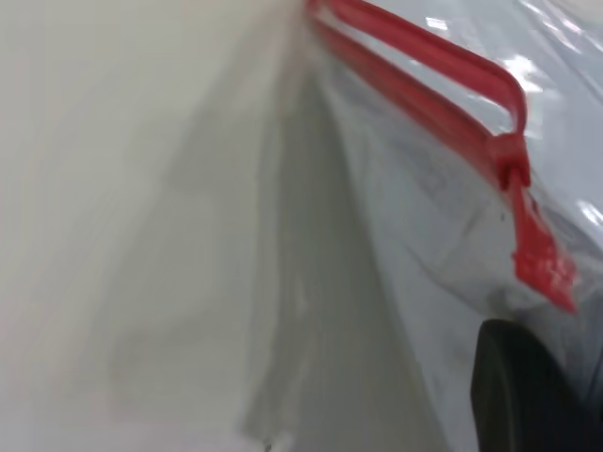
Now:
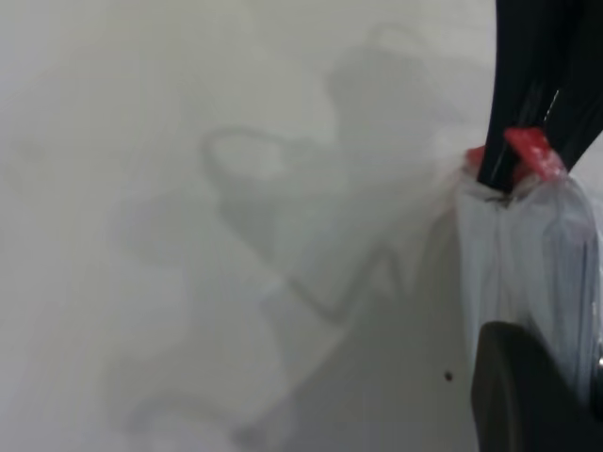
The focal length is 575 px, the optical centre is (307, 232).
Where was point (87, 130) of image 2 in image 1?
out of view
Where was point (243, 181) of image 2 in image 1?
out of view
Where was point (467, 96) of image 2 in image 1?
out of view
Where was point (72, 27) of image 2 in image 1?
out of view
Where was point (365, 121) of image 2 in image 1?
out of view
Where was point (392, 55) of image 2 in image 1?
out of view
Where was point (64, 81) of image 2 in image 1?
out of view
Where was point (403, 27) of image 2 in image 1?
out of view
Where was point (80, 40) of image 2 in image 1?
out of view
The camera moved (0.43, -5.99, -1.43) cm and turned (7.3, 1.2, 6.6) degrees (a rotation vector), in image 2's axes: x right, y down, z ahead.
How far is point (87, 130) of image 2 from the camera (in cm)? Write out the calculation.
In image 1: out of view, so can't triangulate
Depth ~ 30.8 cm
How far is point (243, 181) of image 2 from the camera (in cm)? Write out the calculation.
In image 1: out of view, so can't triangulate
Depth ~ 31.6 cm
